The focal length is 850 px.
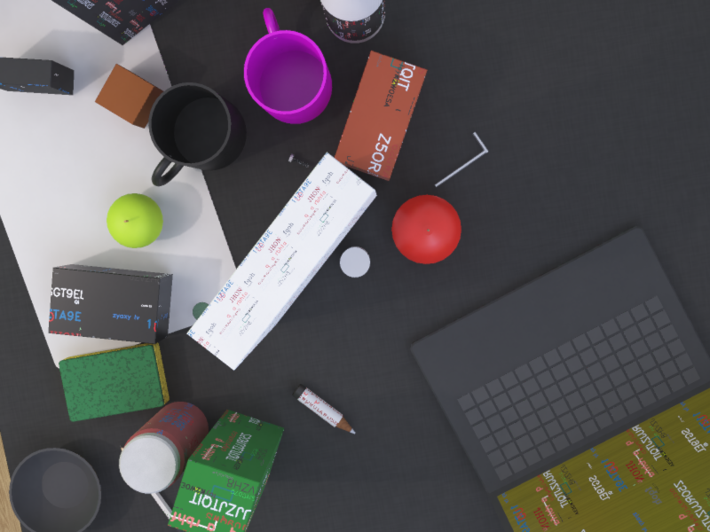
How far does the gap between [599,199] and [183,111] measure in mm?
501

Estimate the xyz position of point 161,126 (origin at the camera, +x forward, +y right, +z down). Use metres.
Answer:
(0.947, -0.215, -0.155)

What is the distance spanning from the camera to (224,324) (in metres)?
0.729

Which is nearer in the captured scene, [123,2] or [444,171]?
[123,2]

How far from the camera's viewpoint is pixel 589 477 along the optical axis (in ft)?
3.188

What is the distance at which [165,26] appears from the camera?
1.005 meters

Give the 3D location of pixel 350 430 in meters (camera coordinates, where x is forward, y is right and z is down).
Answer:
(1.018, -0.006, 0.197)

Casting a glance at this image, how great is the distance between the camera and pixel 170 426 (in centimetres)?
92.2

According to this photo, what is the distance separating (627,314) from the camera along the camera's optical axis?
0.998 m

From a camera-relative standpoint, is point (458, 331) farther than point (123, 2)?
Yes

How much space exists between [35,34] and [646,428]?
85.3 cm

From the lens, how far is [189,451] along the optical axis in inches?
36.50

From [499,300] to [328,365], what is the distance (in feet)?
0.714

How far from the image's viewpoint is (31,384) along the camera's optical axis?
1039mm

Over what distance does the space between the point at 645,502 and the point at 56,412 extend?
0.692 meters

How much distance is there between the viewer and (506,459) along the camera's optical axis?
39.95 inches

